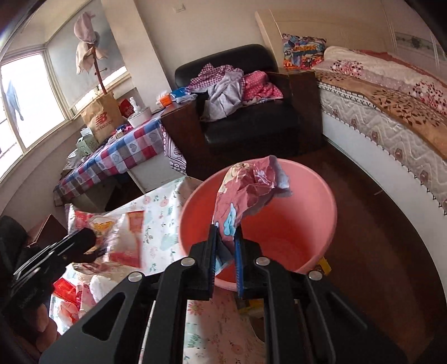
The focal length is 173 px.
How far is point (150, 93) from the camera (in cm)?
124.0
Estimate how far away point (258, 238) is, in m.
0.372
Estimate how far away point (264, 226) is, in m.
0.367
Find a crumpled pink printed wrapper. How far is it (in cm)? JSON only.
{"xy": [252, 191], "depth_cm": 11.1}
